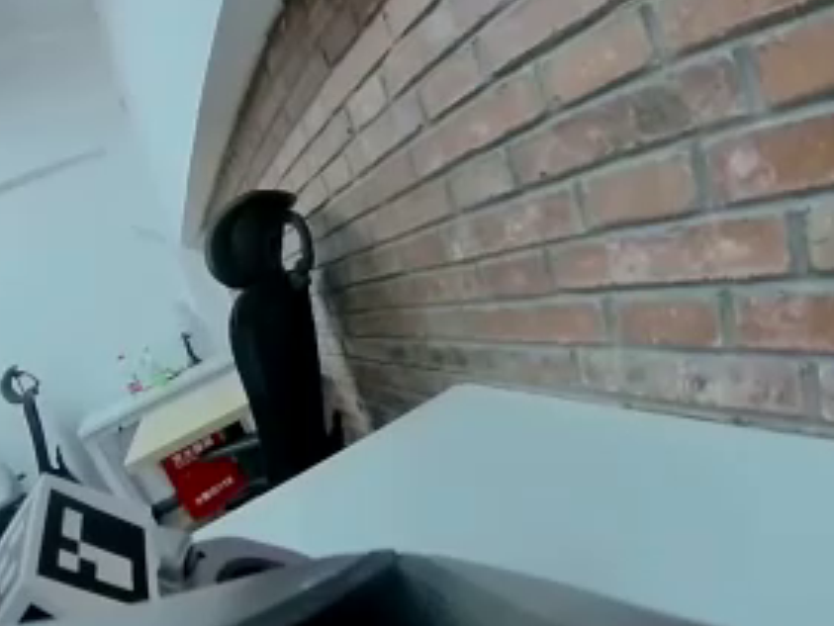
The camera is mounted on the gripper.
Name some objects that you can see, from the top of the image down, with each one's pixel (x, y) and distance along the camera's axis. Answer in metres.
1. black office chair: [259, 247], 0.730 m
2. white desk: [224, 402], 1.290 m
3. white desk: [105, 434], 1.634 m
4. red box: [203, 485], 1.899 m

